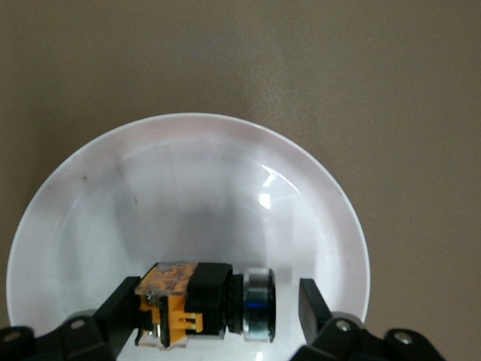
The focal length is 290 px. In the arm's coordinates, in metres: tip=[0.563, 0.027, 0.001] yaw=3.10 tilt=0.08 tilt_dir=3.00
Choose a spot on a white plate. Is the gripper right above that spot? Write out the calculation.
White plate: pixel (174, 187)
Where the gripper would land: (223, 287)
Error right in the image ≈ -0.025 m
Error up in the image ≈ 0.057 m
Image right, in the arm's axes = (cos(yaw), sin(yaw)) = (cos(3.10), sin(3.10)) = (-0.999, 0.042)
Image up, in the arm's axes = (-sin(yaw), cos(yaw)) = (-0.042, -0.999)
Move = error right · image right + error up · image up = -0.025 · (-0.999, 0.042) + 0.057 · (-0.042, -0.999) = (0.023, -0.058) m
New position = tip + move = (0.563, 0.027) + (0.023, -0.058) = (0.586, -0.031) m
Length of the move = √(0.023² + (-0.058)²) = 0.062 m
Lined up (within 0.02 m)? 0.062 ≥ 0.02, so no
